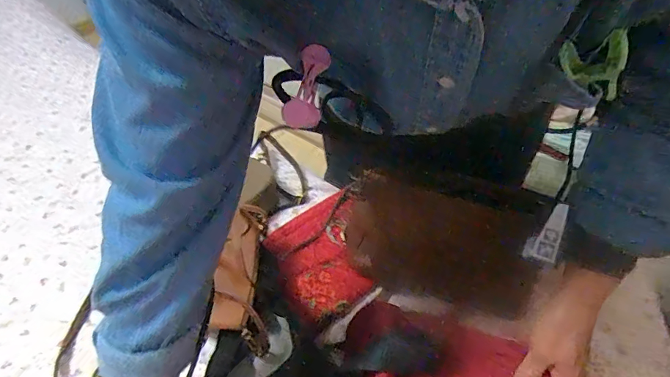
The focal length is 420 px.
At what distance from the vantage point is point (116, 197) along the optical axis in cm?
32.9

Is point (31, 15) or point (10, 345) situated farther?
point (31, 15)

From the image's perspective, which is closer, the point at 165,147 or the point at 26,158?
the point at 165,147

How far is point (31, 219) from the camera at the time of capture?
78.5 cm

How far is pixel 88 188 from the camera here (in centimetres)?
84.5

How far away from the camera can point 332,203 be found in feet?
2.631

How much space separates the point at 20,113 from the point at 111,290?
90.5 cm

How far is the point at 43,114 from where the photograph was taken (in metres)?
0.985

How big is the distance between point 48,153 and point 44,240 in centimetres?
26.5

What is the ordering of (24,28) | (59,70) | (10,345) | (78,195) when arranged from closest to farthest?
(10,345), (78,195), (59,70), (24,28)

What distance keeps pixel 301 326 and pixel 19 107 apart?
925mm

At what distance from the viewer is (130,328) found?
35.6cm

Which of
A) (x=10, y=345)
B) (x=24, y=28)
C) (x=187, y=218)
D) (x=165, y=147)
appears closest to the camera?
(x=165, y=147)

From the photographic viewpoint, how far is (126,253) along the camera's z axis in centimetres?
33.0

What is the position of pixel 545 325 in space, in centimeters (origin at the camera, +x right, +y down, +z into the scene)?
(22.4, 14.6, 45.0)

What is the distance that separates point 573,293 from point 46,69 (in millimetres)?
1372

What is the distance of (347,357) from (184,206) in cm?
35.3

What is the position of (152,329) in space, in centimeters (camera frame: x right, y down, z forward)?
(-15.7, 12.1, 36.4)

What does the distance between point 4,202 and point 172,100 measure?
0.762 meters

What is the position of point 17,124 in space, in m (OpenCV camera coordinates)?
(-0.734, -0.149, 0.978)

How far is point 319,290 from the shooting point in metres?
0.651

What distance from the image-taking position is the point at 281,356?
580 mm
